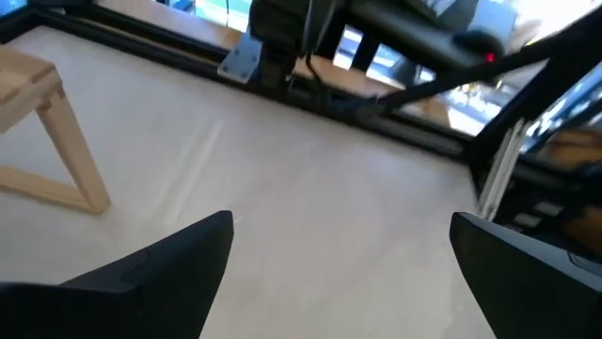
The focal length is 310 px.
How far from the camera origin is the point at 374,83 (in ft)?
1.98

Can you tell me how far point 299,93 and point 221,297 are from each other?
33.6 cm

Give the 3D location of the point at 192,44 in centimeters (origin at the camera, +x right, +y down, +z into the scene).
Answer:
(-19.0, -21.8, 51.6)

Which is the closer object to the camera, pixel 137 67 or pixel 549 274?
pixel 549 274

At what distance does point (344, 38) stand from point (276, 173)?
20.71 inches

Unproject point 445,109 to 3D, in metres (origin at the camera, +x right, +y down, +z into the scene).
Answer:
(0.285, -0.126, 0.609)

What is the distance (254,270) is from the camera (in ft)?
1.06

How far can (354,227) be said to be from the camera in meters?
0.39

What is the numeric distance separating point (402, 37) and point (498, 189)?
42.7 centimetres

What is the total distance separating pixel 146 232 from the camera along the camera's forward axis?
31.9 centimetres

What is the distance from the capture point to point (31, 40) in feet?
1.47

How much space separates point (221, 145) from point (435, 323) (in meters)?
0.34

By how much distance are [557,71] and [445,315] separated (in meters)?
0.35

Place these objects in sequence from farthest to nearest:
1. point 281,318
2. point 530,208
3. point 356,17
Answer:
1. point 356,17
2. point 530,208
3. point 281,318

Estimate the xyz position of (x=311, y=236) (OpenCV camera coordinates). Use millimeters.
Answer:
(10, 78, 368)

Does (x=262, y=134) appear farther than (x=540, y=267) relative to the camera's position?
Yes

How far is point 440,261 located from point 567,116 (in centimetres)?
100.8

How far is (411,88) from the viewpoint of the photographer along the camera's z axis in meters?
0.48

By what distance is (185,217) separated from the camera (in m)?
0.34

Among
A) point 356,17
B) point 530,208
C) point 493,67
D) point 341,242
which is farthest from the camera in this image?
point 356,17

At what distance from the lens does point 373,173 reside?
0.46m

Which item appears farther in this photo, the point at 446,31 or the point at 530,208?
the point at 446,31

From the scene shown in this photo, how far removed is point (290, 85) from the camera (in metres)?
0.50
